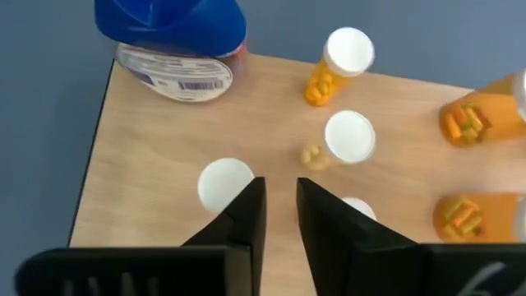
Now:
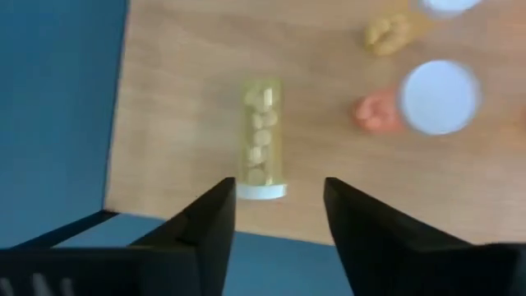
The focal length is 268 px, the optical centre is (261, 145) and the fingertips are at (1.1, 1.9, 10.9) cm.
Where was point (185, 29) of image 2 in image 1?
[150, 148]
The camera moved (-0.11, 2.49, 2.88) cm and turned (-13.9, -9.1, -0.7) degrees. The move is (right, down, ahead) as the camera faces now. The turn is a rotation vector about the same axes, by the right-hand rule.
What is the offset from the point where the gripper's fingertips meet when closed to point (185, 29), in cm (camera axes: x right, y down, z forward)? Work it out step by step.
In image 1: (150, 148)
Lens distortion: small
Corrected for the turn = (150, 148) rotated by (13.9, 9.1, 0.7) degrees = (195, 82)
Shift in y = 82 - 29 = 53 px
Pixels from centre = 82 - 145 = -63 px
Depth = (focal length × move down - pixels from centre × move ahead) / shift = (268 × 2.49 - (-63) × 2.88) / 53 = (667.32 - (-181.44)) / 53 = 848.76 / 53 = 16.0 cm
Right of the camera = (x - centre x) × depth / focal length = (185 - 261) × 16.0 / 268 = -4.5 cm
Down from the camera = (y - centre y) × depth / focal length = (29 - 145) × 16.0 / 268 = -6.9 cm
From the fingertips = (right, down, depth) - fingertips = (-4.5, -6.9, 16.0) - (1.1, 1.9, 10.9) = (-5.6, -8.8, 5.1) cm
Between the fingers? no
